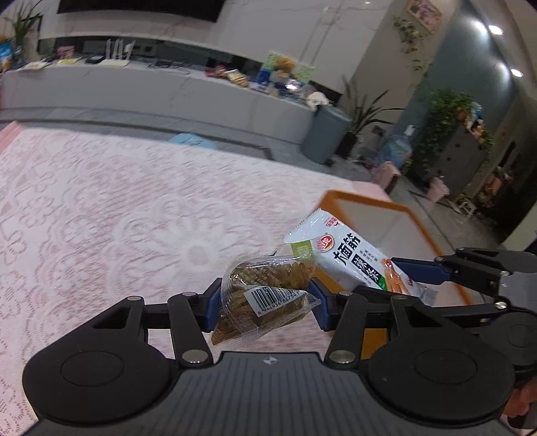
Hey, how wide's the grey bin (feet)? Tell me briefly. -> I'd say 0.8 ft.
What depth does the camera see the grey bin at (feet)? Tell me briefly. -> It's roughly 5.2 ft from the lens.
